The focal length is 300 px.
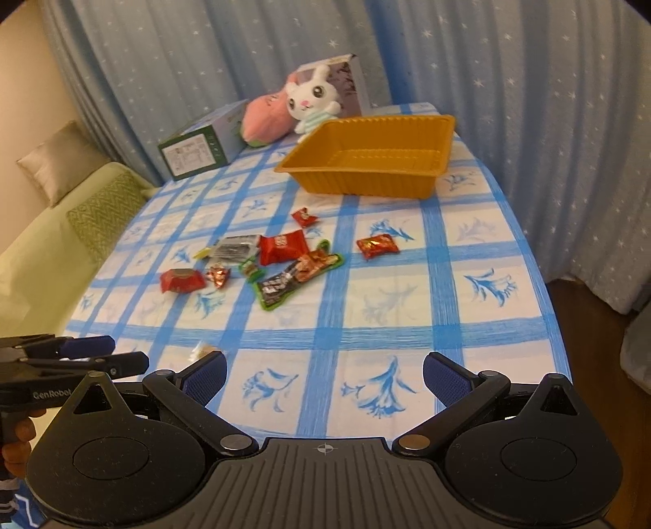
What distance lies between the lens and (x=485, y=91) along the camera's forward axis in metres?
0.644

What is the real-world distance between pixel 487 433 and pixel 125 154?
1888 millimetres

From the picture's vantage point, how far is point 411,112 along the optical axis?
0.708 metres

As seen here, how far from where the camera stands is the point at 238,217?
53.4cm

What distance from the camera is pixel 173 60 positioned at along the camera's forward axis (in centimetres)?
87.3

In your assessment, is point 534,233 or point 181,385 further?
point 534,233

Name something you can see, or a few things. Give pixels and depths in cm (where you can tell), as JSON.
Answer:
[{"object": "empty orange tray", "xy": [442, 138]}, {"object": "table", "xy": [468, 318], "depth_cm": 27.8}]

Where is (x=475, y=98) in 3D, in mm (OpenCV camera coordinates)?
(430, -523, 675)

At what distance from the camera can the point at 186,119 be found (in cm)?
111.9

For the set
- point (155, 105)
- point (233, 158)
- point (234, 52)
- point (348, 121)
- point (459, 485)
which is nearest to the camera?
point (459, 485)

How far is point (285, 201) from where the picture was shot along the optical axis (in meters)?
0.526

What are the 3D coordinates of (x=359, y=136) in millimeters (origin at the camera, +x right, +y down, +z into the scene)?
(70, -291, 561)

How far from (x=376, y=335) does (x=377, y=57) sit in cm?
80.5

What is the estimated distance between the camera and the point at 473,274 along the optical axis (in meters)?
0.311

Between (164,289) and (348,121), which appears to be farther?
(348,121)

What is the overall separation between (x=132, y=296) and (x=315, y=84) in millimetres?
573

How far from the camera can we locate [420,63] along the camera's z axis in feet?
2.229

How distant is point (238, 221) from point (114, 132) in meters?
1.406
